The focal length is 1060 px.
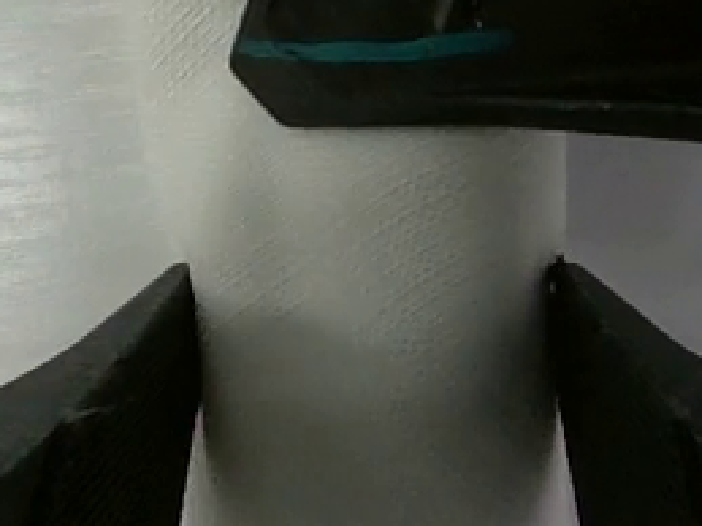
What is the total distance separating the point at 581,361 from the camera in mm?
125

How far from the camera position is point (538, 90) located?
0.313 feet

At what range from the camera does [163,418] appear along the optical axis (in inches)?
4.86

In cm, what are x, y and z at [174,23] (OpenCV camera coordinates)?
(-2.2, -3.0, 12.9)

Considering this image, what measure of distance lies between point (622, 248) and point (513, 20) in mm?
76

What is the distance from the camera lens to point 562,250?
5.78 inches

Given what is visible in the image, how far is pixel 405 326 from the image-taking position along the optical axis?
13.3cm

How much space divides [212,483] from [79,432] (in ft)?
0.190

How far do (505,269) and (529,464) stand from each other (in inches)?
1.12

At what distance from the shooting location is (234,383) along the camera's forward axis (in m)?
0.141

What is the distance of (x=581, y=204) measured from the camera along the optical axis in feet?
0.527

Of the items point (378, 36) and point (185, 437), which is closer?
point (378, 36)

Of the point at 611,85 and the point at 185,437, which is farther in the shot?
the point at 185,437

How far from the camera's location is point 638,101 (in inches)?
3.35

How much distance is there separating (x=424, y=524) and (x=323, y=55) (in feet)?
0.212

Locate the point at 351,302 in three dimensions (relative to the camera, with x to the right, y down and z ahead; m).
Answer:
(0.000, 0.005, 0.132)

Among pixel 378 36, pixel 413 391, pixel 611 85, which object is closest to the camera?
pixel 611 85

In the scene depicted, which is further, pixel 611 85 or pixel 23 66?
pixel 23 66

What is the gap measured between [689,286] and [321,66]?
8.1cm

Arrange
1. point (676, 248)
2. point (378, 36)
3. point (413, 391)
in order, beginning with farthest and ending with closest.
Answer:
point (676, 248) → point (413, 391) → point (378, 36)

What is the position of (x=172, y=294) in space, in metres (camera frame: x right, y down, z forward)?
(-0.022, 0.004, 0.136)

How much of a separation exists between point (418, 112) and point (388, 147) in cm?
1.6

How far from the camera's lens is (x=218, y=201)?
0.134 m
